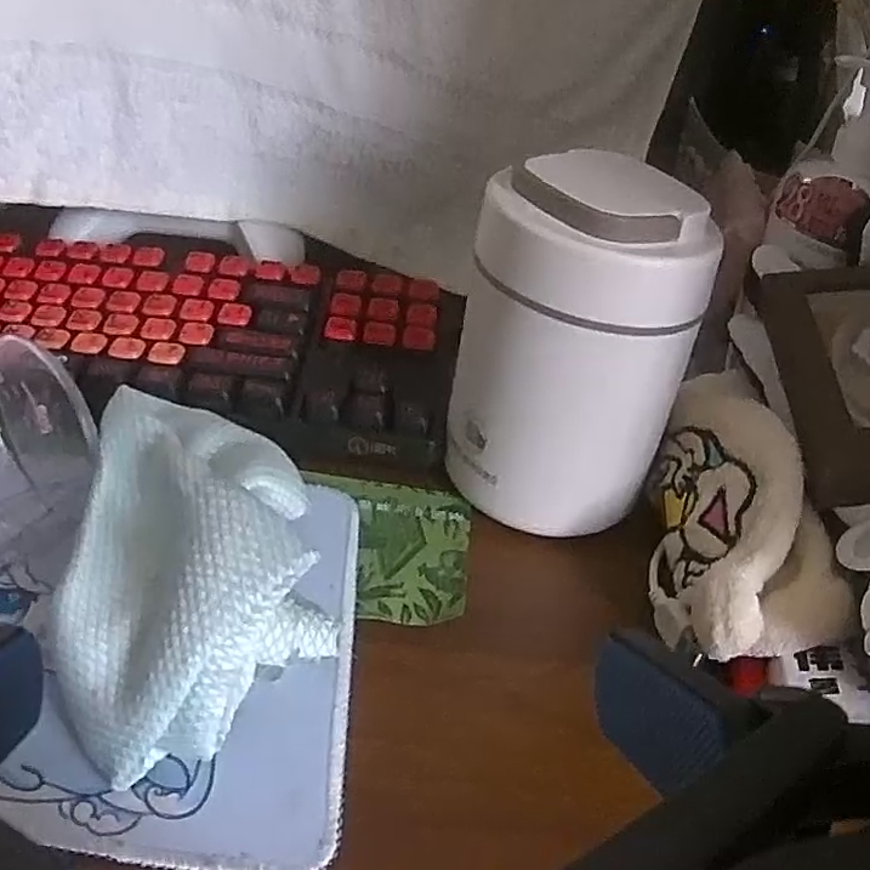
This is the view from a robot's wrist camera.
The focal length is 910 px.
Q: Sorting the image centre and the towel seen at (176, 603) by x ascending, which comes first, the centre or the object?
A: the object
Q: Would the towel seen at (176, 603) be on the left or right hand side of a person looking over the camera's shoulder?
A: left
